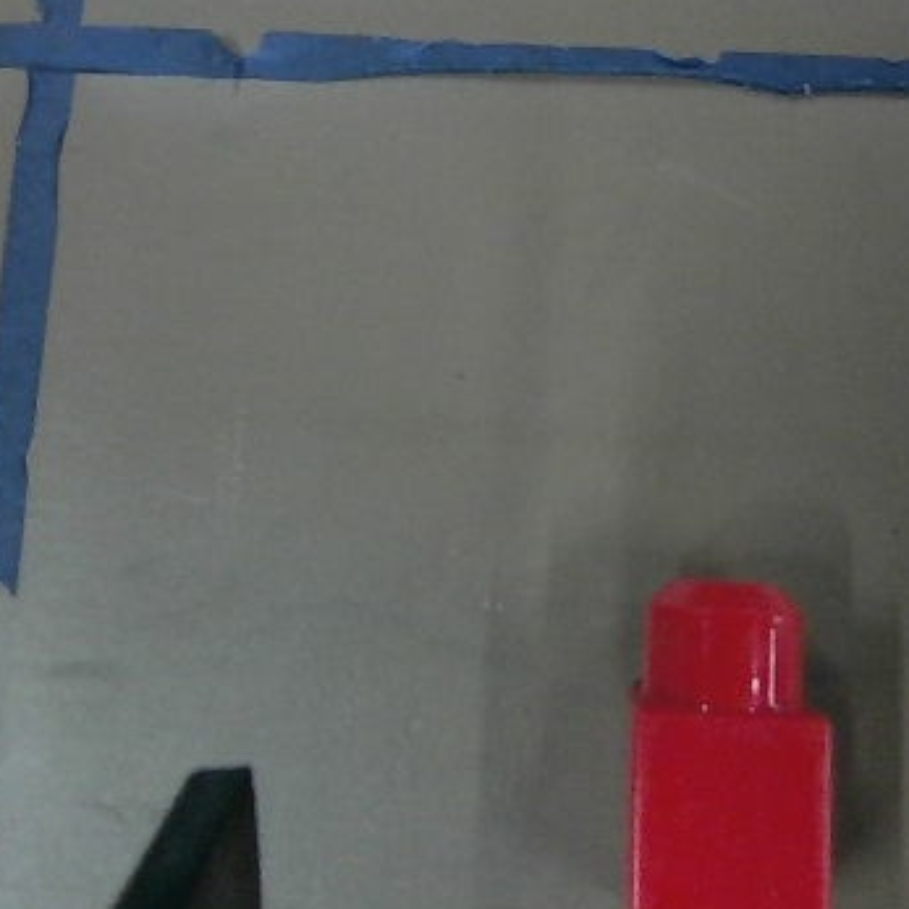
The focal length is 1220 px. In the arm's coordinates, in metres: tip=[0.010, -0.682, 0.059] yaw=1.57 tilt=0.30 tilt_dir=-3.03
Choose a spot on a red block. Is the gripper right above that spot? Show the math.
Red block: pixel (726, 737)
Going straight down, the gripper lands at: (611, 731)
Error right in the picture ≈ 0.017 m
Error up in the picture ≈ 0.003 m
Picture right, in the arm's axes = (cos(yaw), sin(yaw)) = (cos(1.57), sin(1.57)) = (0.001, 1.000)
Picture up, in the arm's axes = (-sin(yaw), cos(yaw)) = (-1.000, 0.001)
Move = error right · picture right + error up · picture up = 0.017 · (0.001, 1.000) + 0.003 · (-1.000, 0.001) = (-0.003, 0.017) m
New position = tip + move = (0.010, -0.682) + (-0.003, 0.017) = (0.007, -0.665) m
Distance to move = √((-0.003)² + 0.017²) = 0.017 m
Lined up (within 0.02 m)? 0.017 < 0.02, so yes
